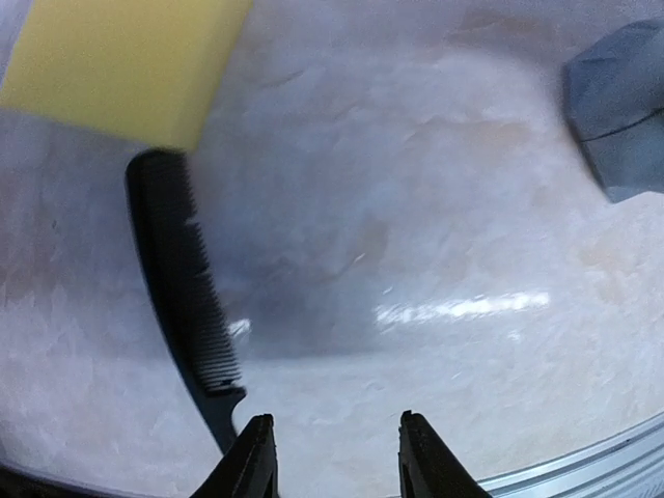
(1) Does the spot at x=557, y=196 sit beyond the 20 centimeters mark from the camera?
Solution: no
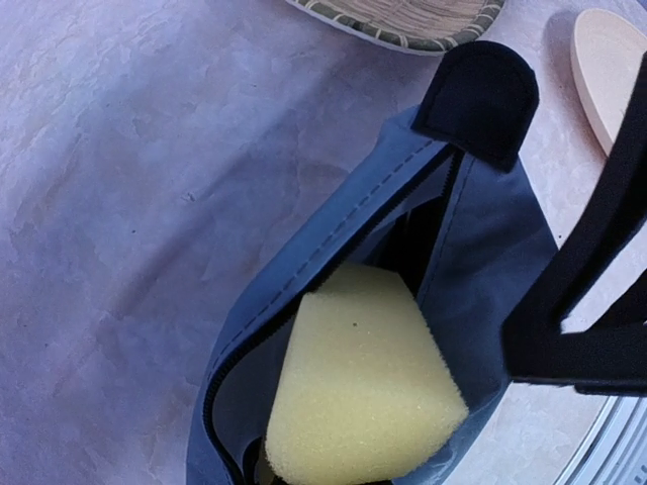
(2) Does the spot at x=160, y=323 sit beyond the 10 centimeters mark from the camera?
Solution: yes
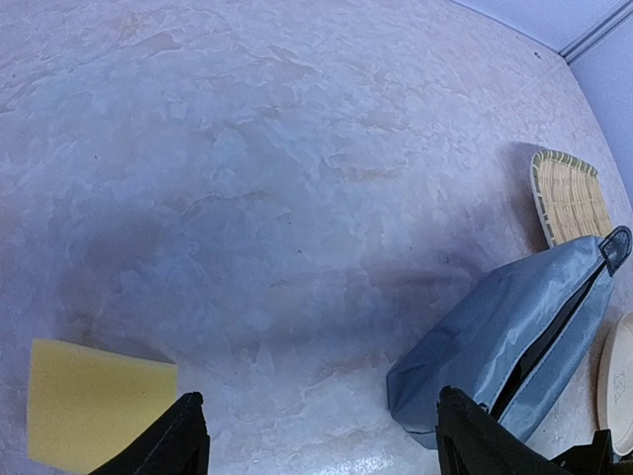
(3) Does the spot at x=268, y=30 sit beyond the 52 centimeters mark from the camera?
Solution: no
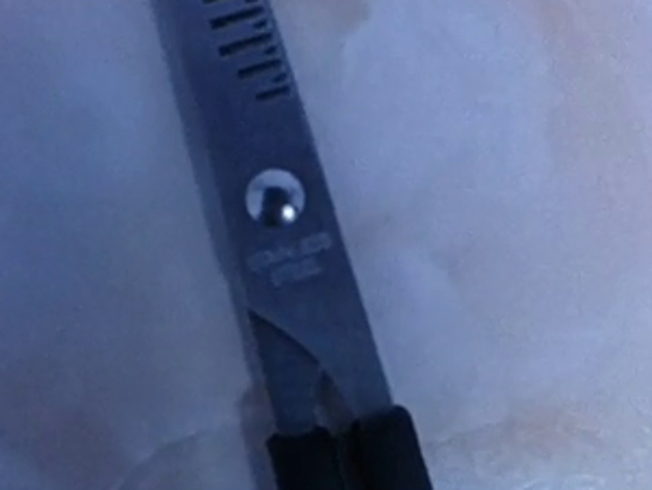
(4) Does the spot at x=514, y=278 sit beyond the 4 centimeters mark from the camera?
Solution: yes
